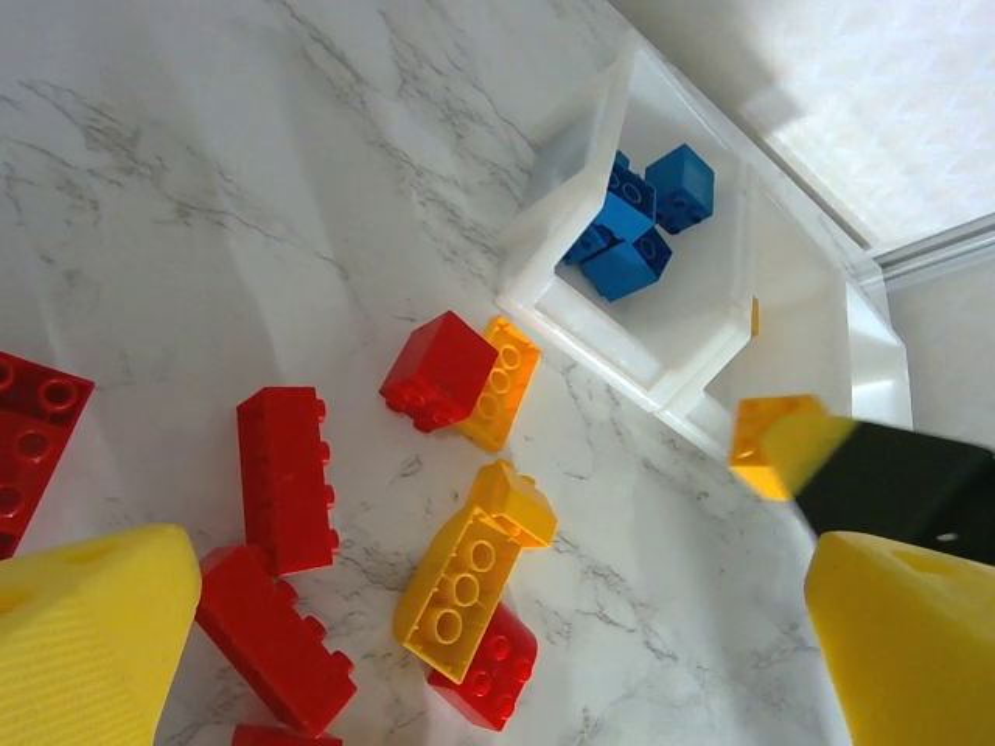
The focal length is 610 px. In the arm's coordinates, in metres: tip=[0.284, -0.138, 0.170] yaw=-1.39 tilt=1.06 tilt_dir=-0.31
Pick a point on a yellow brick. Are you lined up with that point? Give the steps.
Yellow brick: at (488, 426)
Where the gripper would land if lowered straight down: (235, 575)
Error right in the image: about 0.113 m
Error up in the image: about 0.074 m
Image right, in the arm's axes = (cos(yaw), sin(yaw)) = (cos(-1.39), sin(-1.39)) = (0.180, -0.984)
Image up, in the arm's axes = (-sin(yaw), cos(yaw)) = (0.984, 0.180)
Move = error right * image right + error up * image up = 0.113 * (0.180, -0.984) + 0.074 * (0.984, 0.180) = (0.093, -0.098) m
Goal = tip + move = (0.284, -0.138) + (0.093, -0.098) = (0.377, -0.236) m
Distance to move = sqrt(0.093^2 + (-0.098)^2) = 0.135 m
Lined up (within 0.02 m)? 0.135 >= 0.02, so no
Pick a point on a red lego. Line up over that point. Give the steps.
Red lego: at (440, 372)
Where the gripper would land if lowered straight down: (235, 575)
Error right in the image: about 0.070 m
Error up in the image: about 0.085 m
Image right, in the arm's axes = (cos(yaw), sin(yaw)) = (cos(-1.39), sin(-1.39)) = (0.180, -0.984)
Image up, in the arm's axes = (-sin(yaw), cos(yaw)) = (0.984, 0.180)
Move = error right * image right + error up * image up = 0.070 * (0.180, -0.984) + 0.085 * (0.984, 0.180) = (0.096, -0.054) m
Goal = tip + move = (0.284, -0.138) + (0.096, -0.054) = (0.380, -0.192) m
Distance to move = sqrt(0.096^2 + (-0.054)^2) = 0.110 m
Lined up before the move (within 0.02 m)? 0.110 >= 0.02, so no
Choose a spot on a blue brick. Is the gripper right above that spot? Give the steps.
Blue brick: at (681, 179)
Where the gripper would land if lowered straight down: (235, 575)
Error right in the image: about 0.210 m
Error up in the image: about 0.233 m
Image right, in the arm's axes = (cos(yaw), sin(yaw)) = (cos(-1.39), sin(-1.39)) = (0.180, -0.984)
Image up, in the arm's axes = (-sin(yaw), cos(yaw)) = (0.984, 0.180)
Move = error right * image right + error up * image up = 0.210 * (0.180, -0.984) + 0.233 * (0.984, 0.180) = (0.267, -0.165) m
Goal = tip + move = (0.284, -0.138) + (0.267, -0.165) = (0.551, -0.303) m
Distance to move = sqrt(0.267^2 + (-0.165)^2) = 0.314 m
Lined up (within 0.02 m)? 0.314 >= 0.02, so no
